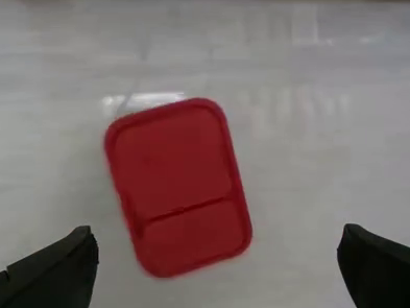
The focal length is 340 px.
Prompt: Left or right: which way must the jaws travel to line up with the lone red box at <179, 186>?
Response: left

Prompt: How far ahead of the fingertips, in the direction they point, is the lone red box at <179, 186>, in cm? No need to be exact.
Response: 2 cm

